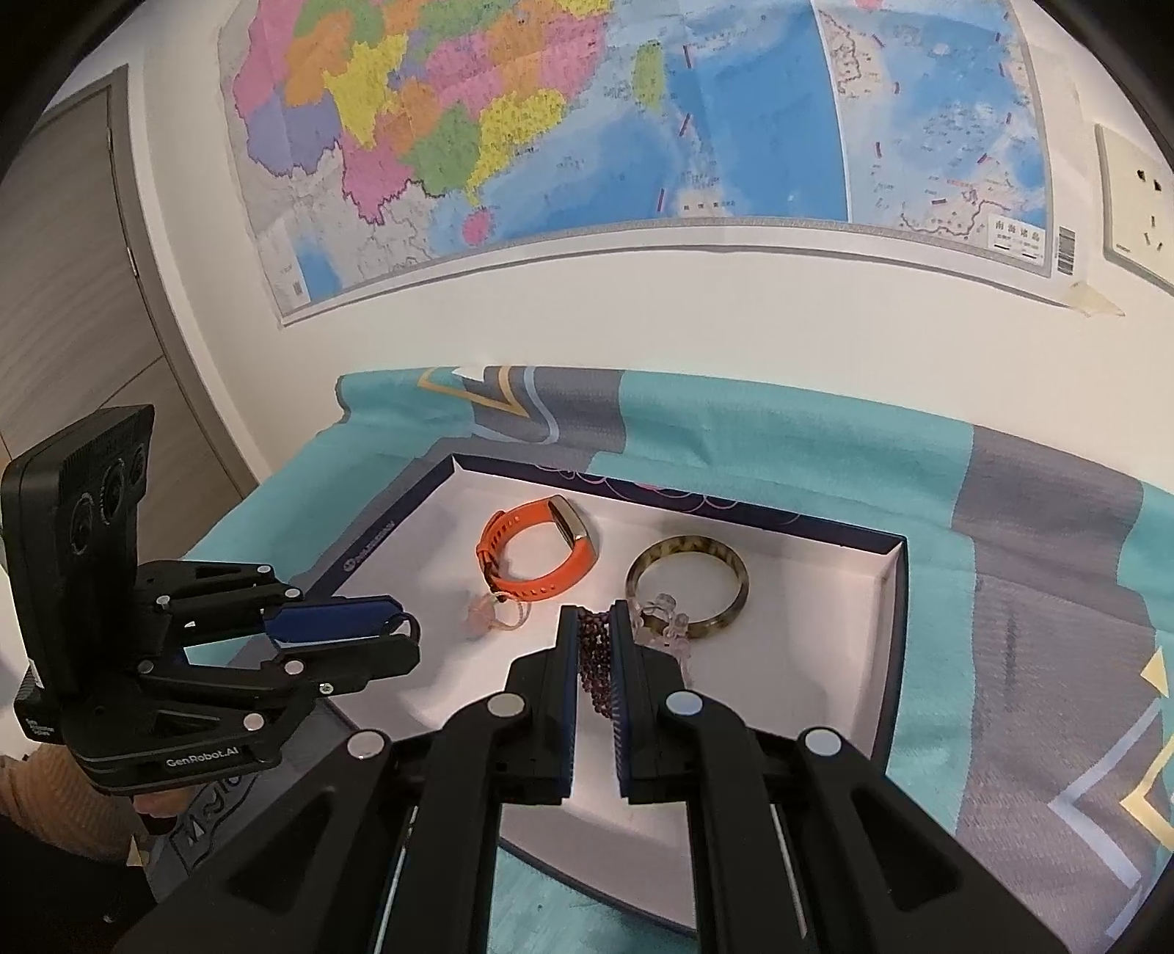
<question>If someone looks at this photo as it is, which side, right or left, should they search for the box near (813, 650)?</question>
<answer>right</answer>
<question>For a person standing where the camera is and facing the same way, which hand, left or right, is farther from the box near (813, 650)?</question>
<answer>left</answer>
